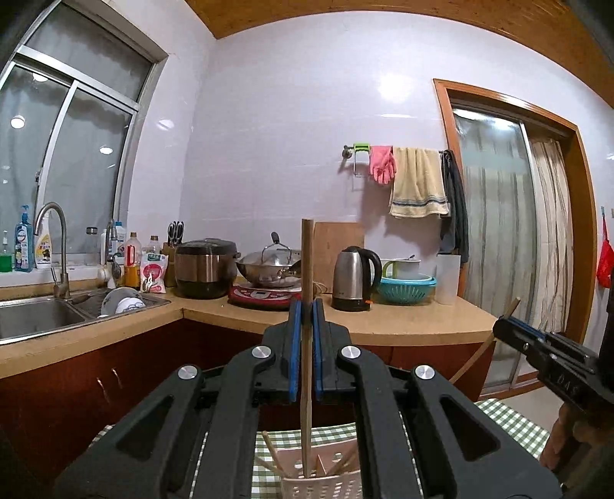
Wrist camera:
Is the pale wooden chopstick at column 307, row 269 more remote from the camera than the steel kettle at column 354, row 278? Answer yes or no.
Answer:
No.
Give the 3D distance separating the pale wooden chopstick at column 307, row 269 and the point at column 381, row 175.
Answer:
104.5 cm.
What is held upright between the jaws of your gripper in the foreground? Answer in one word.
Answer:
Chopstick
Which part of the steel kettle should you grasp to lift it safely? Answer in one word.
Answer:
Handle
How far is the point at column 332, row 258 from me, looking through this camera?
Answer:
115.8 cm.
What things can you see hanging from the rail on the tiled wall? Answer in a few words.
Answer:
Pink gloves, beige towel, dark cloth
